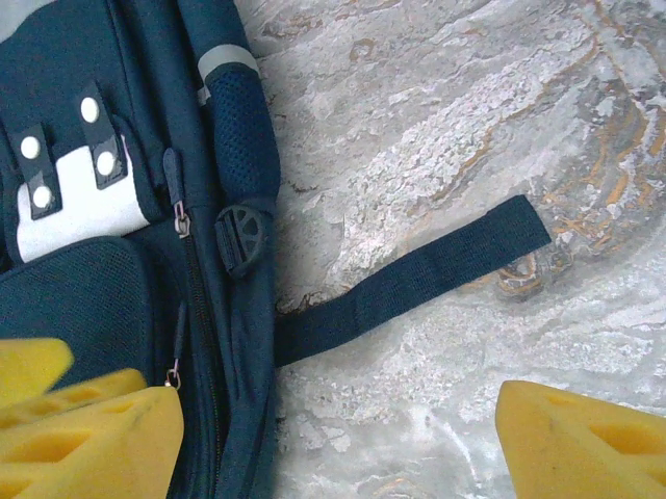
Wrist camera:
1. Would a move to the left bring the gripper in line with the loose strap @ (416, 281)?
no
2. From the camera, how far is the strap buckle @ (242, 233)?
roughly 18.2 centimetres
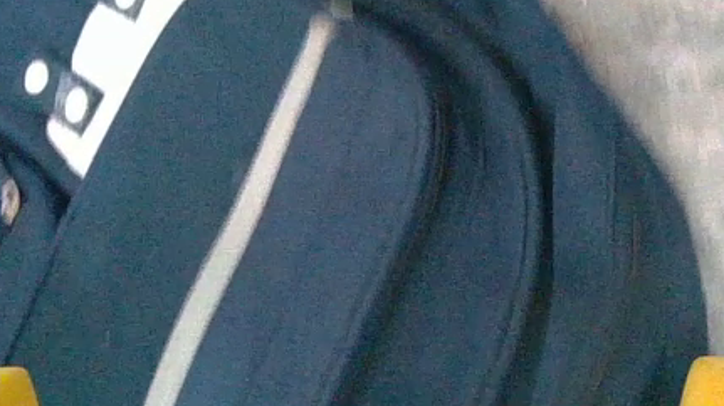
3. Would a move to the left bring the gripper in line with the large navy-blue fabric backpack @ (316, 245)?
yes
4. From the camera, how far is the large navy-blue fabric backpack @ (316, 245)?
roughly 19.8 centimetres
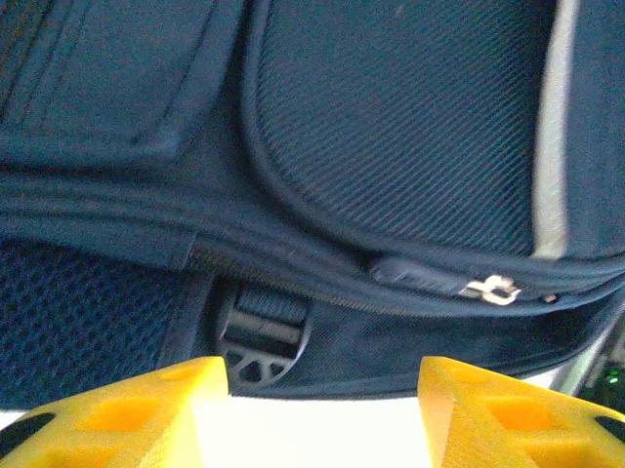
5. Would a move to the left bring the gripper in line with the black strap buckle @ (259, 341)?
yes
6. From the camera, how far is the black strap buckle @ (259, 341)?
roughly 12.4 centimetres
